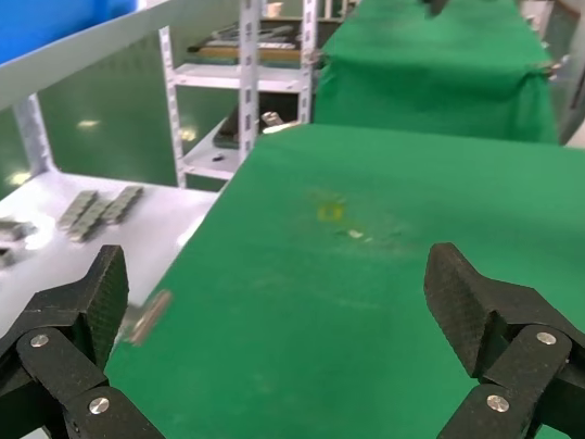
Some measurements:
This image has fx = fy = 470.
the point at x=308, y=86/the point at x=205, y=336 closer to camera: The point at x=205, y=336.
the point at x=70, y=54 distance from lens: 1 ft.
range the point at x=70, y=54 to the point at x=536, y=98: 4 ft.
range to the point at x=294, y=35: 6 ft.
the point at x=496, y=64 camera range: 4 ft.
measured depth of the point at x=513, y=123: 4 ft.
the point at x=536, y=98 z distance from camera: 4 ft.
